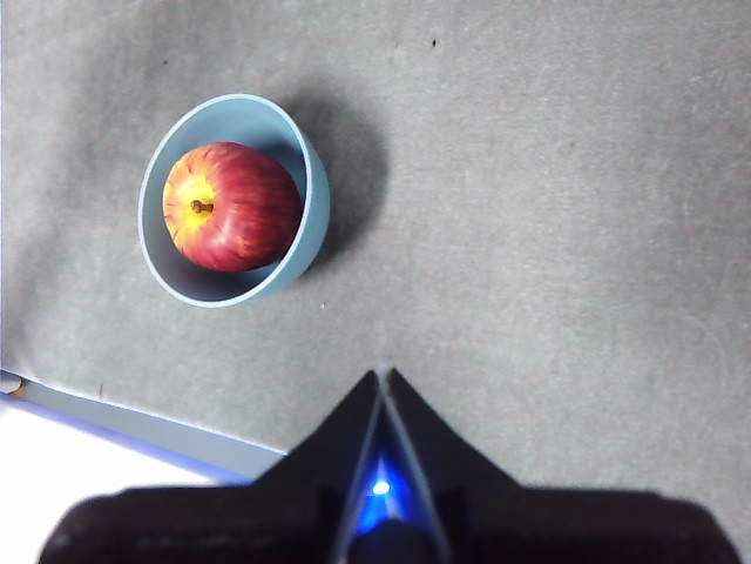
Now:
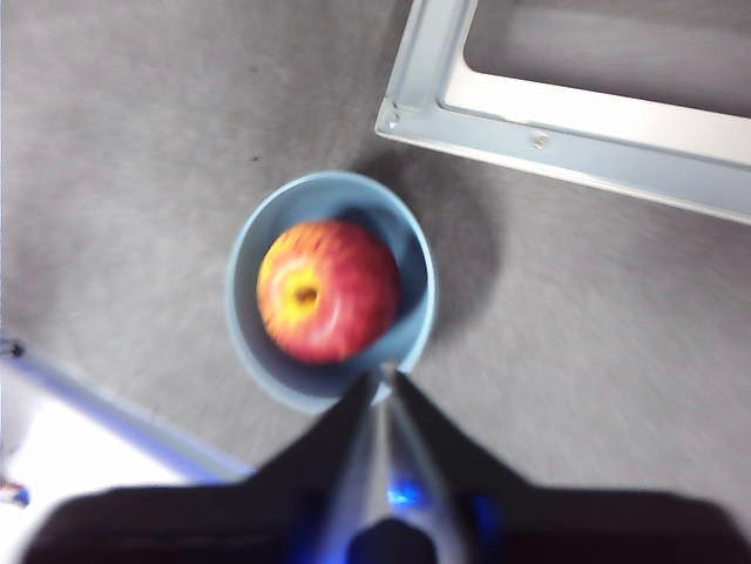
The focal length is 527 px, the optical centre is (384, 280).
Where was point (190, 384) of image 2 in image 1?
[131, 354]
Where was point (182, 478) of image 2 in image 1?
[130, 448]
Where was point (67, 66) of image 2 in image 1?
[11, 103]
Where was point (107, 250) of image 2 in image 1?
[50, 251]
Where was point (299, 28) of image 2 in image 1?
[197, 19]
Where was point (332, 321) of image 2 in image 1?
[226, 217]
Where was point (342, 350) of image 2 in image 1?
[240, 246]
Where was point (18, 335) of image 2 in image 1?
out of view
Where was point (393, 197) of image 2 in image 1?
[268, 102]
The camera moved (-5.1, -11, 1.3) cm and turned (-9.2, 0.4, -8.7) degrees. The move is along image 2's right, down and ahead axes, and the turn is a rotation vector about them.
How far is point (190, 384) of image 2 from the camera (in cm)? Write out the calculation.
Match in image 1: (131, 354)
Lens distortion: small
Without the rotation = (131, 354) rotated by (9.2, -0.4, 8.7) degrees = (126, 230)
Shift in y = 230 - 384 = -154 px
Pixels from centre = 230 - 280 = -50 px
Depth = (focal length × move down - pixels from centre × move ahead) / shift = (527 × (-11) - (-50) × 1.3) / (-154) = (-5797 - (-65)) / (-154) = -5732 / (-154) = 37.2 cm
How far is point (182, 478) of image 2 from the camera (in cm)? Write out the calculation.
Match in image 1: (130, 448)
Lens distortion: small
Without the rotation = (130, 448) rotated by (9.2, -0.4, 8.7) degrees = (118, 320)
Shift in y = 320 - 478 = -158 px
Pixels from centre = 320 - 280 = 40 px
Depth = (focal length × move down - pixels from centre × move ahead) / shift = (527 × (-11) - 40 × 1.3) / (-158) = (-5797 - 52) / (-158) = -5849 / (-158) = 37.0 cm
